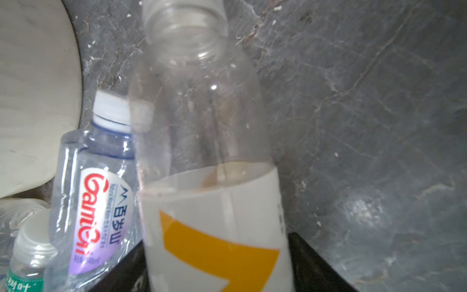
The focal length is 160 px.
### If I nudge the purple-labelled bottle near (96, 202) horizontally to decrease its separation from the gripper, does it move right or left?
right

### If the gripper's shell got scuffed by the purple-labelled bottle near (96, 202), which side, left or right in the camera's view, would the scuff most likely be on?
left

